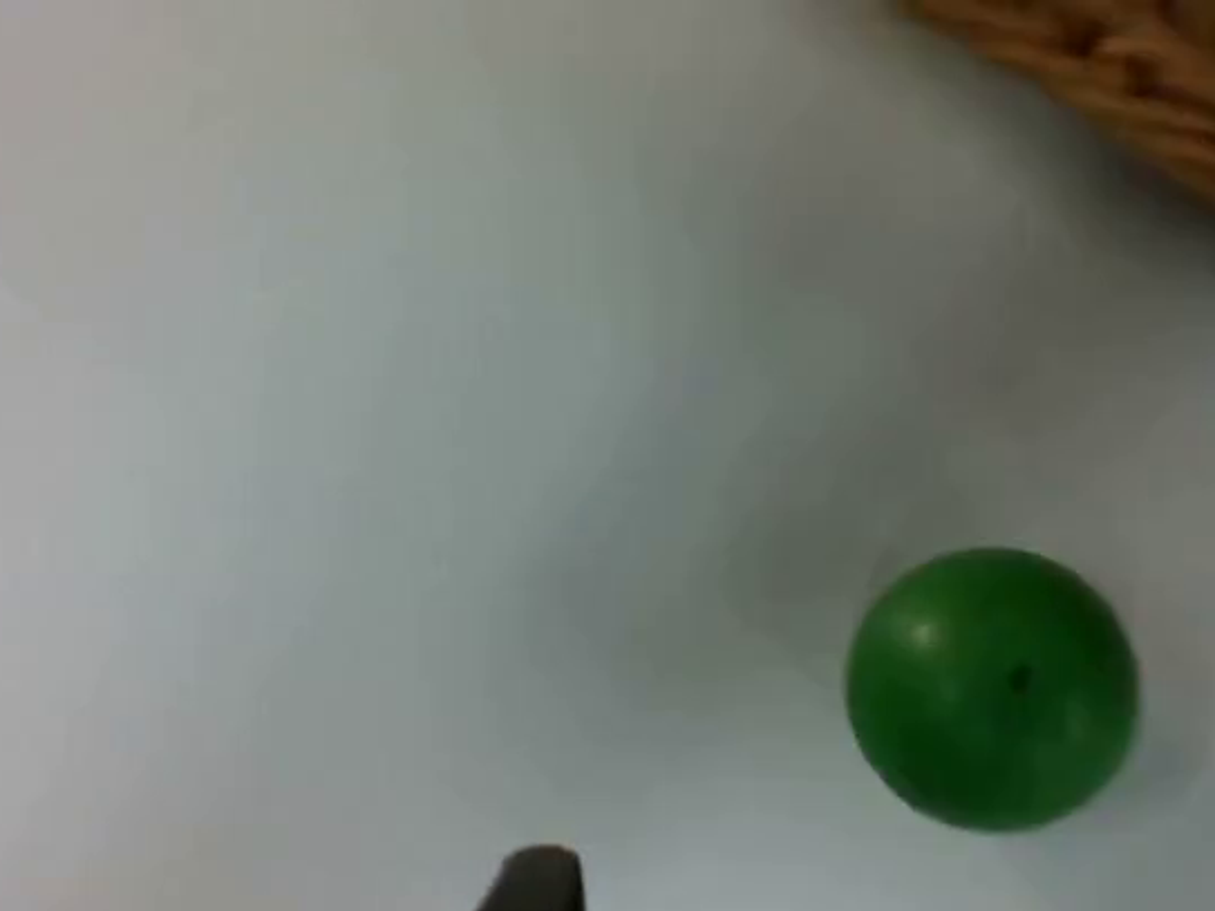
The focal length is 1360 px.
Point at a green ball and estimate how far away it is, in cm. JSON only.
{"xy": [992, 672], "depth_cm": 19.6}
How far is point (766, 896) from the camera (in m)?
0.23
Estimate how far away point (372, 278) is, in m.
0.25
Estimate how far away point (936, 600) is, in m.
0.20
